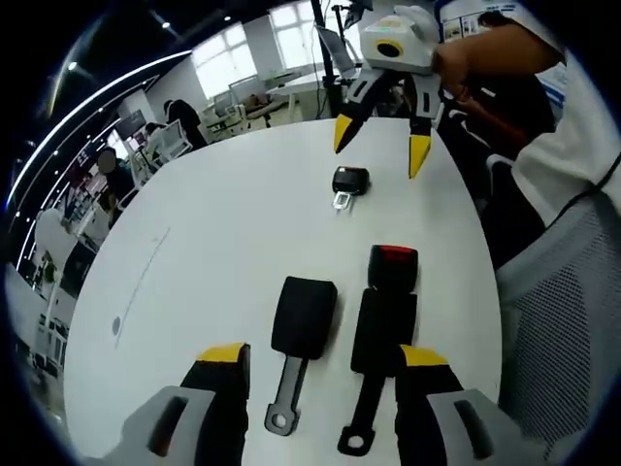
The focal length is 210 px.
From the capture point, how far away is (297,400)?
0.150 m

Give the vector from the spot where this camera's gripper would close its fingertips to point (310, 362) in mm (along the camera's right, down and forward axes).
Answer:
(-12, 50, 57)

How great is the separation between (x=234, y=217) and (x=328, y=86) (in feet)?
2.632

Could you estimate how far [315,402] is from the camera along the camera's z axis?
0.147m

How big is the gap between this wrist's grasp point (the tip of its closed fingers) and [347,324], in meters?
0.078

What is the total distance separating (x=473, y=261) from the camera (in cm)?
19.5

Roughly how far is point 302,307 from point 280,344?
39mm

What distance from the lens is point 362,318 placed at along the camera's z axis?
0.162 metres

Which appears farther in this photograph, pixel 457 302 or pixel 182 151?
pixel 182 151

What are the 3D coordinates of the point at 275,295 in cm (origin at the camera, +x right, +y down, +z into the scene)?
(-4.9, 5.5, 22.2)

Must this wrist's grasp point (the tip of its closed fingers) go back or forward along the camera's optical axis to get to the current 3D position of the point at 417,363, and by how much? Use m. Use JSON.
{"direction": "back", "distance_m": 0.036}

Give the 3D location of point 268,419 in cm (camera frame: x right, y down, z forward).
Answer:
(-4.7, 16.2, 13.8)

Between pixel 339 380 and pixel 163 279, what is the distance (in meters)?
0.310

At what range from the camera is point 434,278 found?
19.7 cm

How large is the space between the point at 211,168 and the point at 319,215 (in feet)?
1.319

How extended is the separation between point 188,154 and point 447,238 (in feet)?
3.004

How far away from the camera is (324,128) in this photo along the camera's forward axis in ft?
1.612

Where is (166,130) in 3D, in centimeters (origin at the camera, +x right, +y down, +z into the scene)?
(-189.3, -144.2, 172.5)

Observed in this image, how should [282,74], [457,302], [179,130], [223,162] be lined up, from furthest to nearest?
[282,74] → [179,130] → [223,162] → [457,302]

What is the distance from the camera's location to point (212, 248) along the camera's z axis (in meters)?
0.288

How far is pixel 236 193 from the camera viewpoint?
0.364 meters

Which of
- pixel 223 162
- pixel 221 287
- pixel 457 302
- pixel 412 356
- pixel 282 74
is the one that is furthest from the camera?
pixel 282 74

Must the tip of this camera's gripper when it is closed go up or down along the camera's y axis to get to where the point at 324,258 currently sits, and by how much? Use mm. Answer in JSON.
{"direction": "up", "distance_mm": 45}

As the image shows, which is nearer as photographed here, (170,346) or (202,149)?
(170,346)

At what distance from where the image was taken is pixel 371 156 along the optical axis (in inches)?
14.08

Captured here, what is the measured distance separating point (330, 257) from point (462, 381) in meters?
0.200

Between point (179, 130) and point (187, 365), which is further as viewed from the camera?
point (179, 130)
